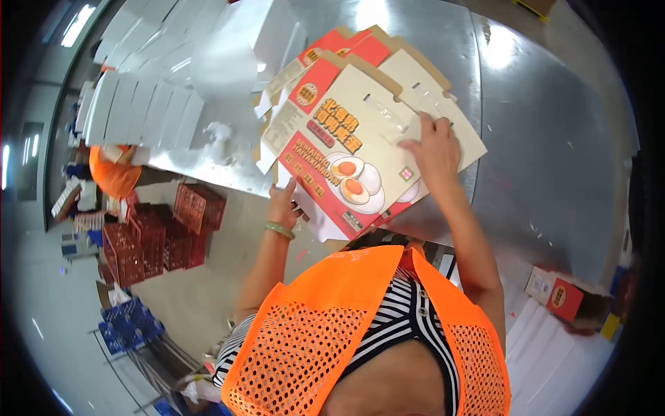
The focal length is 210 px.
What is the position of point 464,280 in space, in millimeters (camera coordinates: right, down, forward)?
(256, 133, 296)

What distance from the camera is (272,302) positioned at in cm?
21.4

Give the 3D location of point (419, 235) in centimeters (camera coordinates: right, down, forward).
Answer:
(26.7, 8.2, 52.2)

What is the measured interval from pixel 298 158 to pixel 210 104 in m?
0.594

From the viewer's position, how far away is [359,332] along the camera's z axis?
184mm

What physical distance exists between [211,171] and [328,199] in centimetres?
54.9

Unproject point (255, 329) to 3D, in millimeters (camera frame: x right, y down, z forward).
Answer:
(-63, 121, 175)

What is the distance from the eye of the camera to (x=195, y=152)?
0.793 metres

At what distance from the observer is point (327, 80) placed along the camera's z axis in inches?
17.04

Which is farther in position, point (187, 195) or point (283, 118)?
point (187, 195)

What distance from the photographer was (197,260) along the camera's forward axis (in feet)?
5.620

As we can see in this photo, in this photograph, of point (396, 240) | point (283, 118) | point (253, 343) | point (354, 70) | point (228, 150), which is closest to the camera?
point (253, 343)

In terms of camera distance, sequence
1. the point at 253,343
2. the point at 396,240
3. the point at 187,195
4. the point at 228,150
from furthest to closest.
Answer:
the point at 187,195
the point at 396,240
the point at 228,150
the point at 253,343

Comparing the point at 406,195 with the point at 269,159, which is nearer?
the point at 406,195

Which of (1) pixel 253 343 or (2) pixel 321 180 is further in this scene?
(2) pixel 321 180

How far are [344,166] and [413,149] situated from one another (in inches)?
6.27

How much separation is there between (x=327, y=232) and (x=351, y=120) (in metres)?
0.262

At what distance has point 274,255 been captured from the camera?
1.390ft

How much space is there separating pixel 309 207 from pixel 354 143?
186 millimetres

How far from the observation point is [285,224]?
1.426ft

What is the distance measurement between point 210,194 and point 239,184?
1.124m

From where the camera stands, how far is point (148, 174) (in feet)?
4.986

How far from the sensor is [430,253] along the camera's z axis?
3.567 feet
